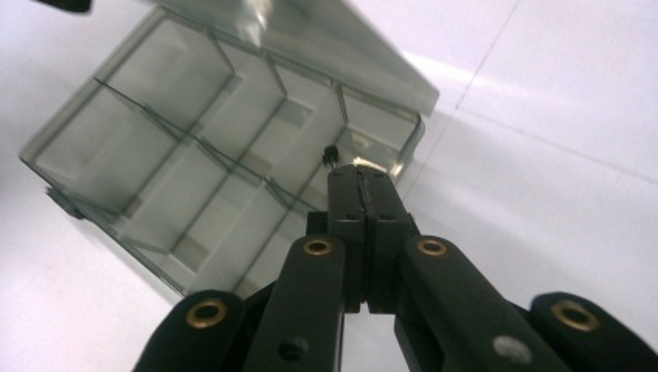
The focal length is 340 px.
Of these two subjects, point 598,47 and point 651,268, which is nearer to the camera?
point 651,268

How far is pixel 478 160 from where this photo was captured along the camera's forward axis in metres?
0.191

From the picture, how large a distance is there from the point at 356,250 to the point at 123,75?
0.678ft

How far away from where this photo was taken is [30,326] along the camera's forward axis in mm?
201

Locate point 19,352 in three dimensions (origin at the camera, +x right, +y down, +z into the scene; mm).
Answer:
(-180, 97, 196)

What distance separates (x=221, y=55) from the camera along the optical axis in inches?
8.70

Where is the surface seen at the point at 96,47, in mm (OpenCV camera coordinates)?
(-199, -119, 288)

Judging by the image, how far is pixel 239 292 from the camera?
184mm

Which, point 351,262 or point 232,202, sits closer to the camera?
point 351,262

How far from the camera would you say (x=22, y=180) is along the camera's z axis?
0.244m

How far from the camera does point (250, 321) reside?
0.061 m

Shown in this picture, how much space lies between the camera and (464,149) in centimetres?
19.4

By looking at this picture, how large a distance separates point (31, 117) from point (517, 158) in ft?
1.163

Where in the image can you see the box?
(179,155)

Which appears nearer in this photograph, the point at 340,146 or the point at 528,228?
the point at 528,228

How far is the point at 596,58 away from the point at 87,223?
0.337 metres

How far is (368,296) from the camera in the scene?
8.5cm

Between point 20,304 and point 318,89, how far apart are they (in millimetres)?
230
